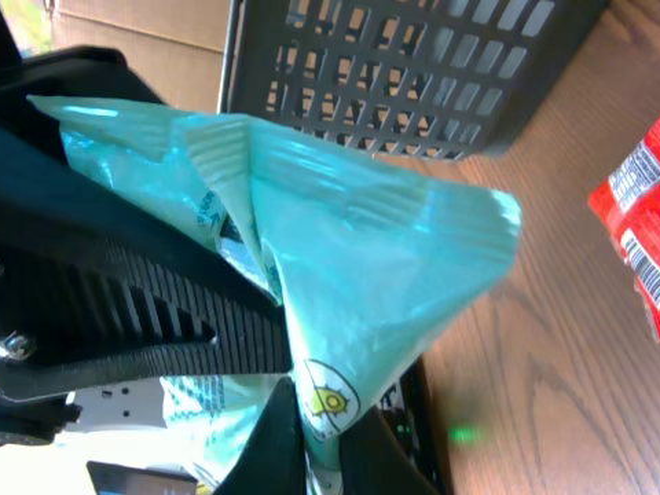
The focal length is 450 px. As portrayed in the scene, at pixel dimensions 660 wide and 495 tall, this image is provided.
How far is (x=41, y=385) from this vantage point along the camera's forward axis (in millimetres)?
99

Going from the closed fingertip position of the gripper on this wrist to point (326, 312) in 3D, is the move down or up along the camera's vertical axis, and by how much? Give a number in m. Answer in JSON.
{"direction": "up", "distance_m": 0.024}

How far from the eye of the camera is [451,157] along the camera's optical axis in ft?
1.480

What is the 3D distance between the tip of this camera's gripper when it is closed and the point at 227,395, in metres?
0.035

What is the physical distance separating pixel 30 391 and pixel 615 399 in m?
0.317

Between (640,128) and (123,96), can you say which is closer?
(123,96)

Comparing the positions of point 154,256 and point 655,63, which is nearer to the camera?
point 154,256

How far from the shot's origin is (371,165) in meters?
0.086

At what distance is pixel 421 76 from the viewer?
376mm

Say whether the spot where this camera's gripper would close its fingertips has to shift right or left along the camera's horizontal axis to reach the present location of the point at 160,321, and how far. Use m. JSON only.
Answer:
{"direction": "left", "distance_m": 0.028}

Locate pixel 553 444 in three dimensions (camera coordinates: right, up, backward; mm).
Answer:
(160, -142, -327)

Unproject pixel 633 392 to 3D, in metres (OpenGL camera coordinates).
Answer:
(0.182, -0.087, -0.276)

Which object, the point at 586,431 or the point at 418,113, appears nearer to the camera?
the point at 586,431

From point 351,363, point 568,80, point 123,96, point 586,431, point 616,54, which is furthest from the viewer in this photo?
point 568,80

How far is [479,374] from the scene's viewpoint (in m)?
0.428

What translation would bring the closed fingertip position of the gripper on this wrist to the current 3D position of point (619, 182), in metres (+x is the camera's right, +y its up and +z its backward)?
(0.177, 0.073, -0.178)

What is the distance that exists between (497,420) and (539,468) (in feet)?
0.190

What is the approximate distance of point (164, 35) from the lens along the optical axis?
0.720 meters

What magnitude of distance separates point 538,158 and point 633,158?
0.446 ft

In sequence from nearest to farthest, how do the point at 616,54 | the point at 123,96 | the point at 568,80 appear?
the point at 123,96 < the point at 616,54 < the point at 568,80

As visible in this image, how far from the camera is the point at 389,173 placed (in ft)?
0.280

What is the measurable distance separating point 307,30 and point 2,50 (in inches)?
9.35

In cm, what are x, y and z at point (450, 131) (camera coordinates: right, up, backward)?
(11.1, 10.8, -41.9)

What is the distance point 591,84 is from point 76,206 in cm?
39.3

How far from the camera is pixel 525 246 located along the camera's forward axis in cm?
39.5

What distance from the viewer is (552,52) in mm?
373

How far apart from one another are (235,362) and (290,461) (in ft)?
0.090
